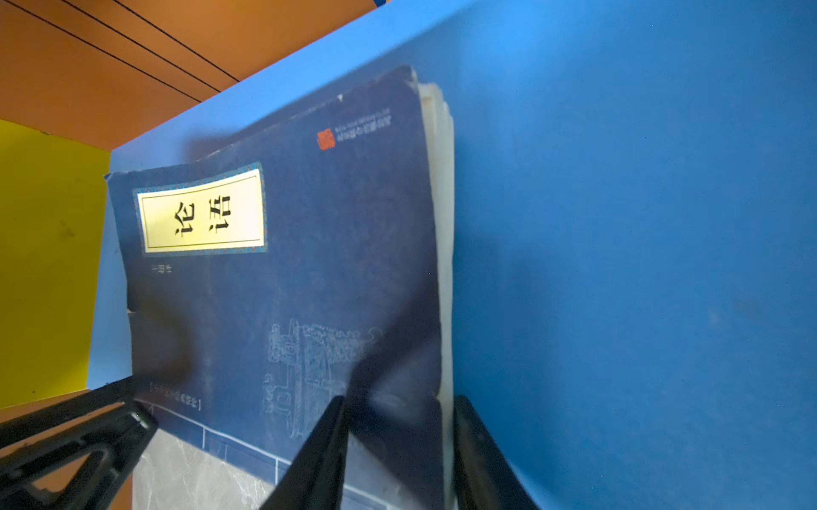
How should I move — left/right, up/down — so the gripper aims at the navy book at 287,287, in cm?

left 3.9, up 2.8

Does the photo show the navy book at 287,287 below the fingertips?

no

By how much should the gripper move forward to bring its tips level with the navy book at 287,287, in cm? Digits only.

2.6

